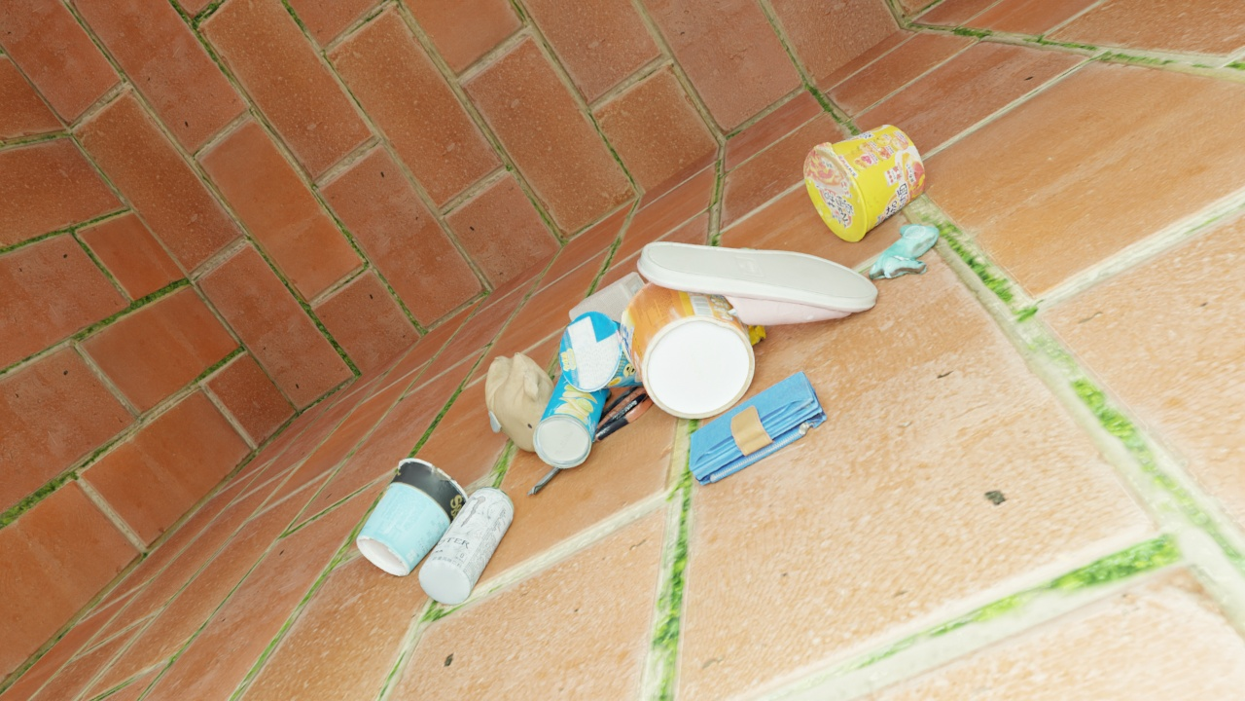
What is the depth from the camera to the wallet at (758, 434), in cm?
84.4
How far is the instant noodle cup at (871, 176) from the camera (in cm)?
119.5
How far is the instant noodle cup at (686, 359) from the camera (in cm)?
98.8
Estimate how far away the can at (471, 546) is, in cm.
99.6
